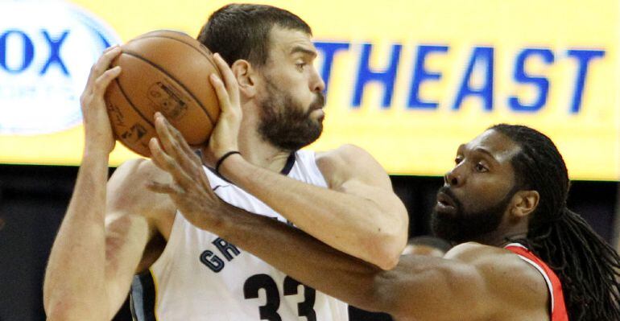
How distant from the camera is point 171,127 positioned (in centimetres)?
600

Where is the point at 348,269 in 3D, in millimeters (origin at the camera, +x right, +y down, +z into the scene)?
(121, 343, 6809)

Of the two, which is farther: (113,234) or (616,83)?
(616,83)

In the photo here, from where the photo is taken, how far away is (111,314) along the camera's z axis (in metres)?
6.12

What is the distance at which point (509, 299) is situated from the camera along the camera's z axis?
287 inches

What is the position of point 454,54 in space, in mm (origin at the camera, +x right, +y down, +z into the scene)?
(852, -626, 12703)

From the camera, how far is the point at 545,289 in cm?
734

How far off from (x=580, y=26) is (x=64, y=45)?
3.04 m

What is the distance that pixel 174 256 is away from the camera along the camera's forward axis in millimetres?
6410

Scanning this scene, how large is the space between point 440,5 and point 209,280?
21.1 feet

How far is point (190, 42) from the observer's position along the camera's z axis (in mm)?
6262

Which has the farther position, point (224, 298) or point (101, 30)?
point (101, 30)

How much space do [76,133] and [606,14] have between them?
10.5 ft

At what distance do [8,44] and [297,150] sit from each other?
18.1 feet

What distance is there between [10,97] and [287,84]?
5629mm

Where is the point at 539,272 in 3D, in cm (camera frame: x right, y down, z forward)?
(78, 38, 736)

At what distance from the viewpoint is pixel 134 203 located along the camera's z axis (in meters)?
6.32

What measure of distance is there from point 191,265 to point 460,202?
64.5 inches

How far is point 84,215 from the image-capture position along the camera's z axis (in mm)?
6004

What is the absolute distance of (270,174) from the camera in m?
6.18

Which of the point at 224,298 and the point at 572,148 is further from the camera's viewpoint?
the point at 572,148
